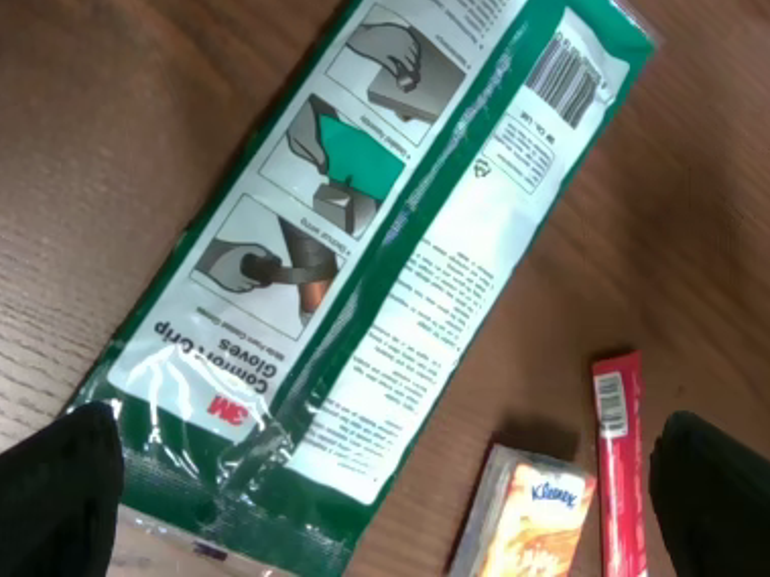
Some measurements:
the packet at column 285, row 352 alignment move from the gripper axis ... 1.7 inches left, 3.8 inches down
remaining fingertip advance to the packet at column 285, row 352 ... 5.6 inches
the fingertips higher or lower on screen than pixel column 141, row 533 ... higher
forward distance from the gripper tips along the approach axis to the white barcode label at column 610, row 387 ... 7.7 inches
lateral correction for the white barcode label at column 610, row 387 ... right
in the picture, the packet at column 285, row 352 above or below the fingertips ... above
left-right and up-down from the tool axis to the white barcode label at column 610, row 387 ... 4.5 inches right, 6.2 inches down
